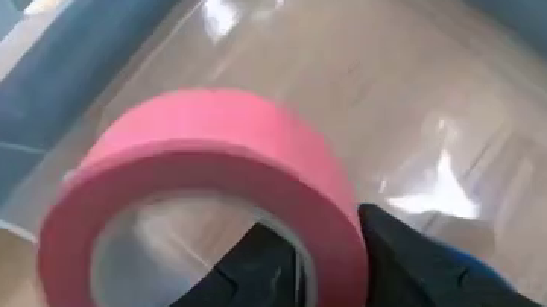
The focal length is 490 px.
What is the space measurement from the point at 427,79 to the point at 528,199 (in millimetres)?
54

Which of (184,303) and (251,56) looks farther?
(251,56)

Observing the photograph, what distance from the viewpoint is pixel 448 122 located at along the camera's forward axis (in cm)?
17.3

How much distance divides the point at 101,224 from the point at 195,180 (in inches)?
0.72

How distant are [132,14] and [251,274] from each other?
0.128 metres

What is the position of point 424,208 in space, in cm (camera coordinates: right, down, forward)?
(5.3, 1.9, 17.0)

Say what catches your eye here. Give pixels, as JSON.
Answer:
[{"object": "pink tape roll", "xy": [199, 207]}]

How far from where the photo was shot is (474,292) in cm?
6.7

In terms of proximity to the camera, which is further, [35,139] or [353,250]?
[35,139]

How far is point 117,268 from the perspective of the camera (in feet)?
0.319

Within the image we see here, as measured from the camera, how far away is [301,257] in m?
0.089

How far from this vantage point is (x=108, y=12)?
0.168 metres

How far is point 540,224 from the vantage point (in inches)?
6.58

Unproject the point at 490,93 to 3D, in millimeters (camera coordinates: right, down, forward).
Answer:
(77, -21, 172)

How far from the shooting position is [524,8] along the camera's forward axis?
17.0 centimetres

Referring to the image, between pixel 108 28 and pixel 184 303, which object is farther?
pixel 108 28

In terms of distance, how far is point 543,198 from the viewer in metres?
0.168

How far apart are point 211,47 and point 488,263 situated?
0.406 ft
